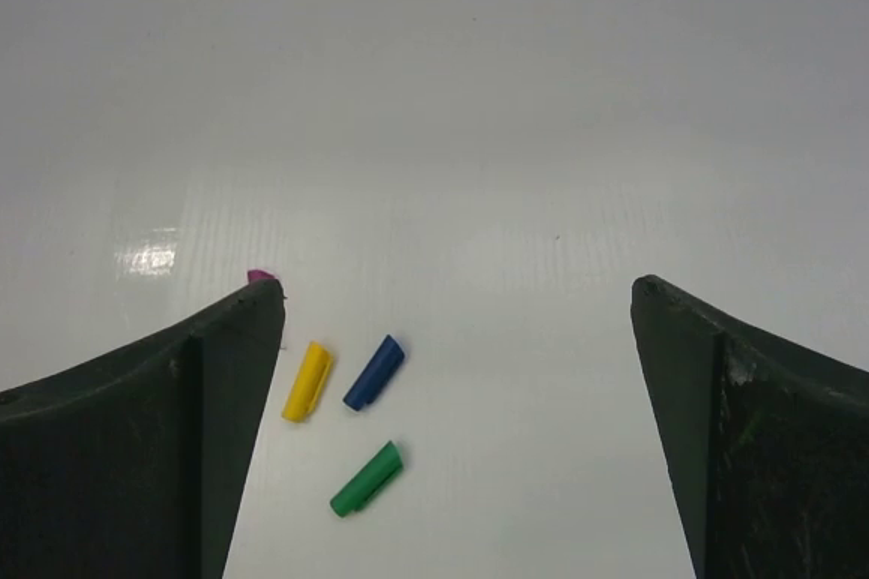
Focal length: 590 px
How far in the gripper's pointing direction does the yellow cap at (315, 368) lie beyond the fingertips, in inches?
2.2
How far do I need to slide sideways to line up with the yellow cap at (315, 368), in inches? Use signs: + is right.
-3.0
